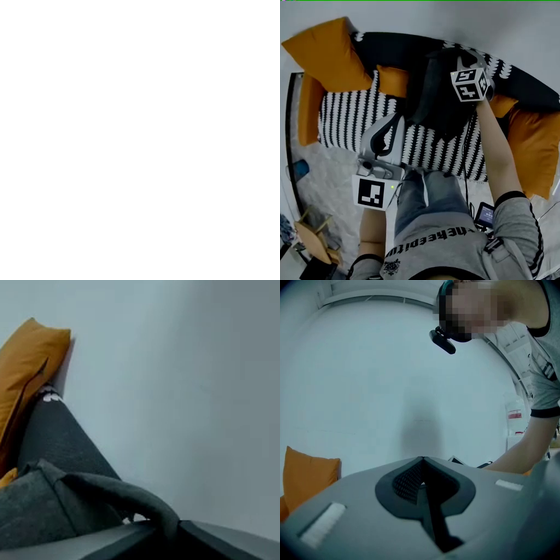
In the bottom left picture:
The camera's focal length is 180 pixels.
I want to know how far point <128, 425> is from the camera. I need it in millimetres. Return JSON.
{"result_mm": 239}
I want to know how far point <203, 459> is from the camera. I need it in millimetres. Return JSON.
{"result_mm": 155}
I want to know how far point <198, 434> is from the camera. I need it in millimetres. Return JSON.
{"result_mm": 158}
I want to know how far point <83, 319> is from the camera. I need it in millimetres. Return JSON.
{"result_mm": 352}
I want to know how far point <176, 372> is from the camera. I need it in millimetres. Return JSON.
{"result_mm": 174}
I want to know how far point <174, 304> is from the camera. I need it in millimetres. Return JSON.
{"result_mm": 174}
